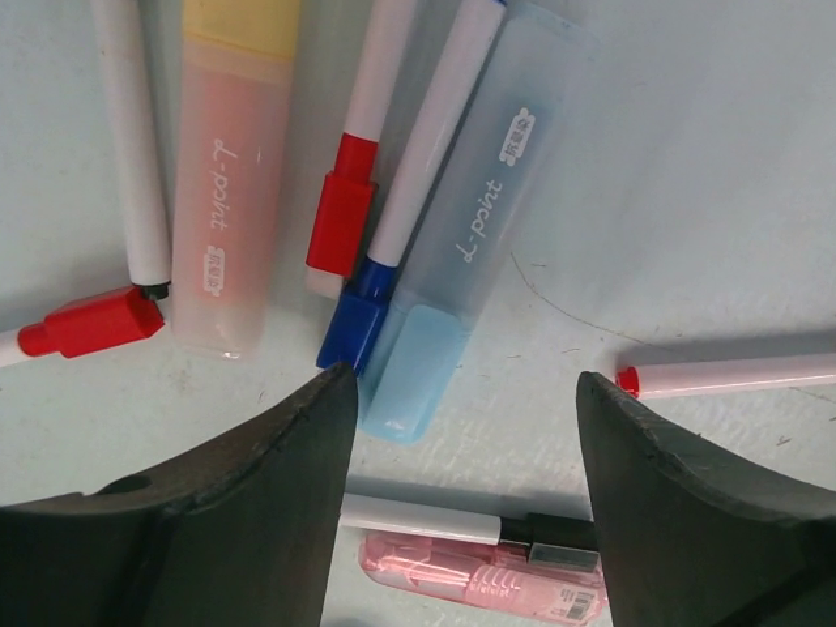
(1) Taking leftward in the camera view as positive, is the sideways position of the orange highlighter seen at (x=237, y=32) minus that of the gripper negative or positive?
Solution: positive
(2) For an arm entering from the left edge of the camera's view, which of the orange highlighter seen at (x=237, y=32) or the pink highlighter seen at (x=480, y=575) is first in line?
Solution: the orange highlighter
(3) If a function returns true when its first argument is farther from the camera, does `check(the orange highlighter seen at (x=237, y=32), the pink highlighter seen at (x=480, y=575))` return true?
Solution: no
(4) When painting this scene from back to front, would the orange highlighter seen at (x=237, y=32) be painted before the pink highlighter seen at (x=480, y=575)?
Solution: no
